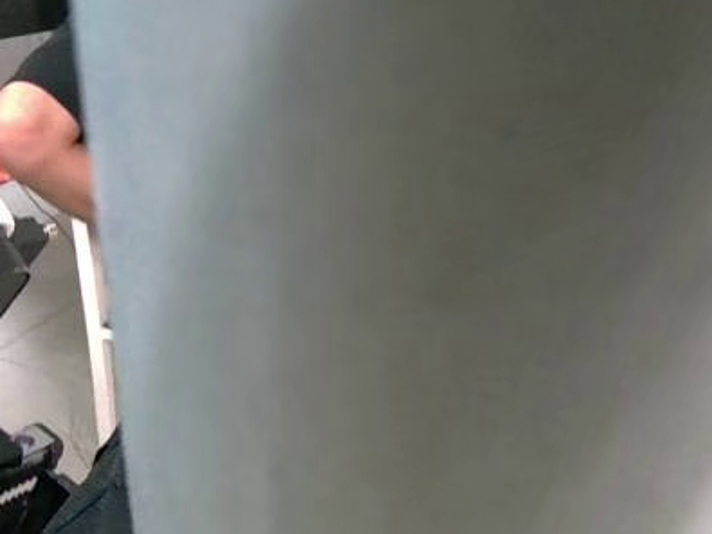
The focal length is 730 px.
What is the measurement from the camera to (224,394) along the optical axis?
53 mm

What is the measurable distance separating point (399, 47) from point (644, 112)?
0.015 m

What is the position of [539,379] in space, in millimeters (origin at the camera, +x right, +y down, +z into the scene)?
(12, 8, 50)

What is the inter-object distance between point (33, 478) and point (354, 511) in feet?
0.486

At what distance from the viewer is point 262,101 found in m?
0.047

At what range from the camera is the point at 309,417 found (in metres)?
0.051

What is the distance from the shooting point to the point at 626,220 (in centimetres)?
4.8

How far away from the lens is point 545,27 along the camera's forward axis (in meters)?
0.044

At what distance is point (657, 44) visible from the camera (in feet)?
0.148

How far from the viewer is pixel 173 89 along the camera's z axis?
49 mm

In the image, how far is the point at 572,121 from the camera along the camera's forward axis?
0.046 m

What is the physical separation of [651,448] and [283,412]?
0.026 m

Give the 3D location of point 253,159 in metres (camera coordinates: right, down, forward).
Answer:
(-0.007, -0.007, 0.048)
